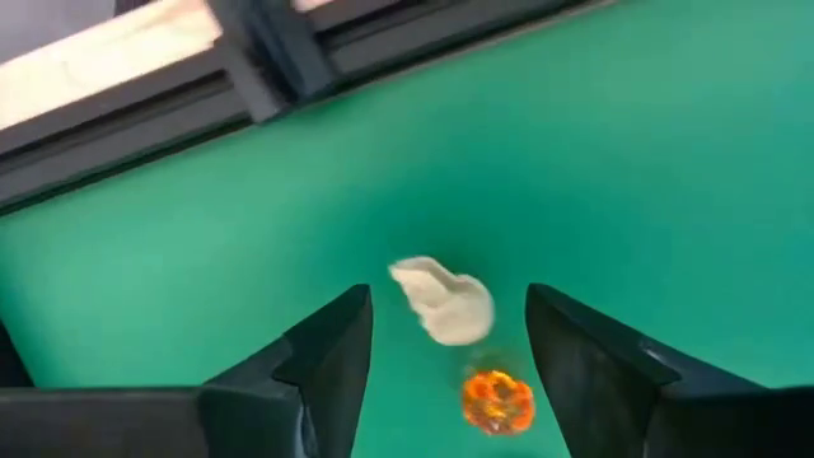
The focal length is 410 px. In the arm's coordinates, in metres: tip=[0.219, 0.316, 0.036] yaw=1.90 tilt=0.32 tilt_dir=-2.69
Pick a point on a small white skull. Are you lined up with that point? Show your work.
Small white skull: at (443, 302)
Where the gripper would land: (448, 300)
Gap right in the image ≈ -0.001 m
Gap up in the image ≈ -0.001 m
Image right, in the arm's axes = (cos(yaw), sin(yaw)) = (cos(1.90), sin(1.90)) = (-0.323, 0.946)
Image up, in the arm's axes = (-sin(yaw), cos(yaw)) = (-0.946, -0.323)
Move = gap right × image right + gap up × image up = -0.001 × (-0.323, 0.946) + (-0.001) × (-0.946, -0.323) = (0.001, -0.001) m
New position = tip + move = (0.219, 0.316) + (0.001, -0.001) = (0.220, 0.315) m
Distance to move = √(0.001² + (-0.001)²) = 0.001 m
Lined up (within 0.02 m)? 0.001 < 0.02, so yes
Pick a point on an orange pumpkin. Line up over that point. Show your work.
Orange pumpkin: at (495, 400)
Where the gripper would land: (448, 300)
Gap right in the image ≈ 0.014 m
Gap up in the image ≈ -0.032 m
Image right, in the arm's axes = (cos(yaw), sin(yaw)) = (cos(1.90), sin(1.90)) = (-0.323, 0.946)
Image up, in the arm's axes = (-sin(yaw), cos(yaw)) = (-0.946, -0.323)
Move = gap right × image right + gap up × image up = 0.014 × (-0.323, 0.946) + (-0.032) × (-0.946, -0.323) = (0.026, 0.024) m
New position = tip + move = (0.219, 0.316) + (0.026, 0.024) = (0.245, 0.340) m
Distance to move = √(0.026² + 0.024²) = 0.035 m
Lined up before the move (within 0.02 m)? 0.035 ≥ 0.02, so no
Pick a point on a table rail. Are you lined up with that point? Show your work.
Table rail: at (275, 51)
Where the gripper would land: (448, 300)
Gap right in the image ≈ -0.039 m
Gap up in the image ≈ 0.059 m
Image right, in the arm's axes = (cos(yaw), sin(yaw)) = (cos(1.90), sin(1.90)) = (-0.323, 0.946)
Image up, in the arm's axes = (-sin(yaw), cos(yaw)) = (-0.946, -0.323)
Move = gap right × image right + gap up × image up = -0.039 × (-0.323, 0.946) + 0.059 × (-0.946, -0.323) = (-0.043, -0.056) m
New position = tip + move = (0.219, 0.316) + (-0.043, -0.056) = (0.176, 0.260) m
Distance to move = √((-0.043)² + (-0.056)²) = 0.071 m
Lined up (within 0.02 m)? 0.071 ≥ 0.02, so no
